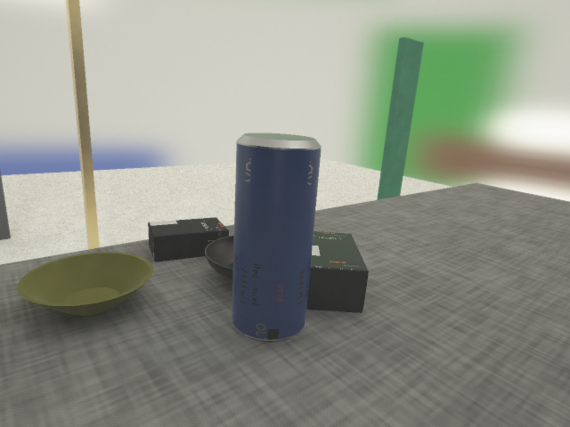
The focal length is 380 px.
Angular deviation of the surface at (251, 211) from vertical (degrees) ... 0
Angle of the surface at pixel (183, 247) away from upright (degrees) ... 0
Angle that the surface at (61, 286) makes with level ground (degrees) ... 40
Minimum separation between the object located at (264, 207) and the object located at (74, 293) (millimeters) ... 65
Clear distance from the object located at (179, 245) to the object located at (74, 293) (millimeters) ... 35
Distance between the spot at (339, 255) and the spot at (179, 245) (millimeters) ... 158
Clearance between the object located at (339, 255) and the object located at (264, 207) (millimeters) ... 7
